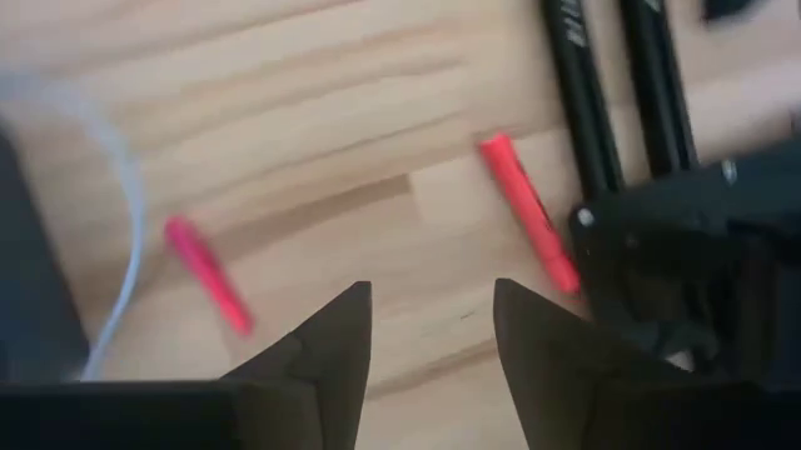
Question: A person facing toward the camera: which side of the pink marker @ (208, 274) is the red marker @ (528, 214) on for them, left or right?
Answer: left

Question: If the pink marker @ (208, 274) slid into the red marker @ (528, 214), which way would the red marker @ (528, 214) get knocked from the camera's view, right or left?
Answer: right

